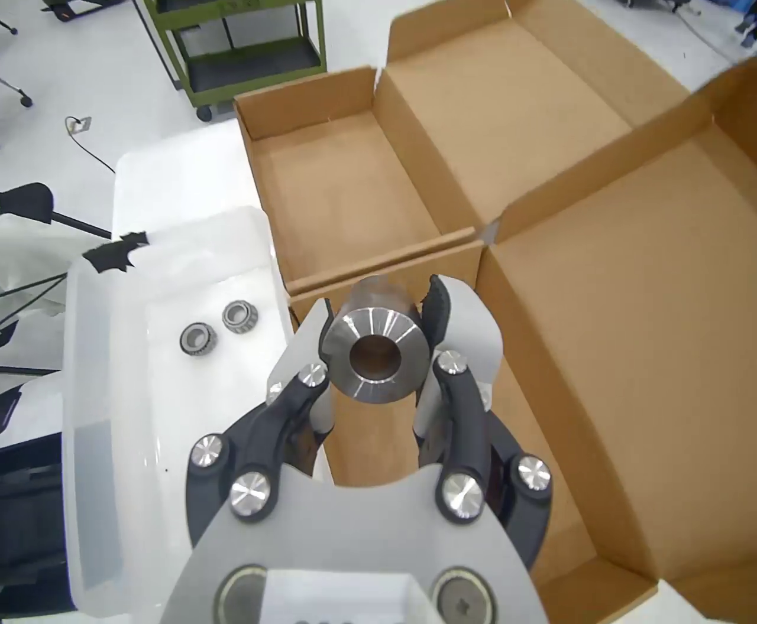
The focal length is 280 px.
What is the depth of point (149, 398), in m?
0.298
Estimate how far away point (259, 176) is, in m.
0.360
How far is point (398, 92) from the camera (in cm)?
37.2
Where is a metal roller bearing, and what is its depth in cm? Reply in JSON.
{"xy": [240, 315], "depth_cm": 32.8}
